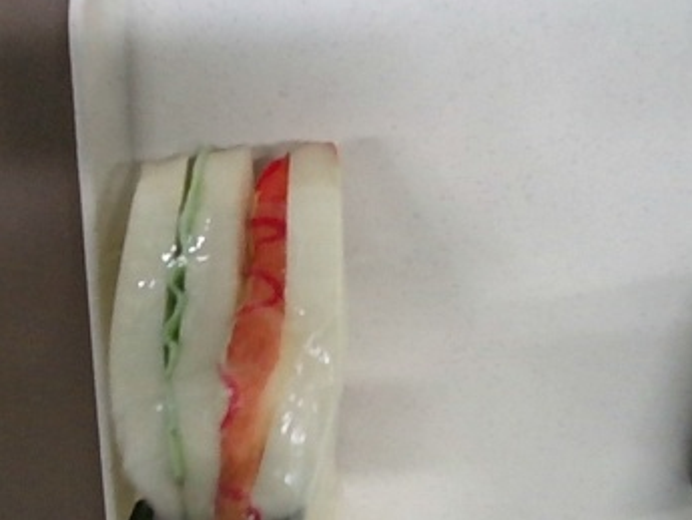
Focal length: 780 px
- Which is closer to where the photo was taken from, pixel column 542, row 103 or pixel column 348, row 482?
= pixel column 542, row 103
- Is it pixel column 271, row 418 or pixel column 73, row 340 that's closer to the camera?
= pixel column 271, row 418
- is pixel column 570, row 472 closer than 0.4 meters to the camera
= yes
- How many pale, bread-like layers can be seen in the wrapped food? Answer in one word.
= Three
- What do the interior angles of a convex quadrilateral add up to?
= 360 degrees
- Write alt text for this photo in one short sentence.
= A sandwich in clear plastic wrap sits near the left edge of a pale tray.
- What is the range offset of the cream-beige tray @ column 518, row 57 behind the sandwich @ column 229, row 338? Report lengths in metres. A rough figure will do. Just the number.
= 0.05
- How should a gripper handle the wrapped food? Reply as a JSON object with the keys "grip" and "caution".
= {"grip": "light and even, on the two outer faces", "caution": "do not squash it or tear the clear wrap"}
